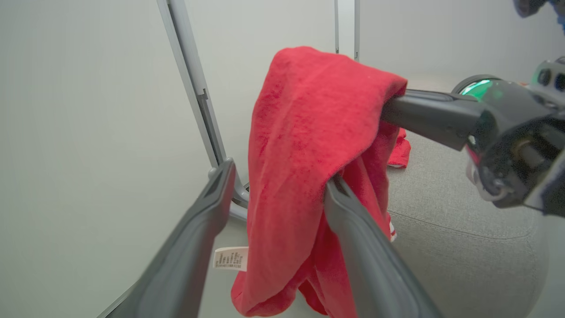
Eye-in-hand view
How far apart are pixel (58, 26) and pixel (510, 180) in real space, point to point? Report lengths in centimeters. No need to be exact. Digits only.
66
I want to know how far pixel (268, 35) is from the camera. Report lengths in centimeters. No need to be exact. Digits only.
86
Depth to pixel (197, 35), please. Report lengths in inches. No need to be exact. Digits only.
25
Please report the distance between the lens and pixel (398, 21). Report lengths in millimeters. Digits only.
1165
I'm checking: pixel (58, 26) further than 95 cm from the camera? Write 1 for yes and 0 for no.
0
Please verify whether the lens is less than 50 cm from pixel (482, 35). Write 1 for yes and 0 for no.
0
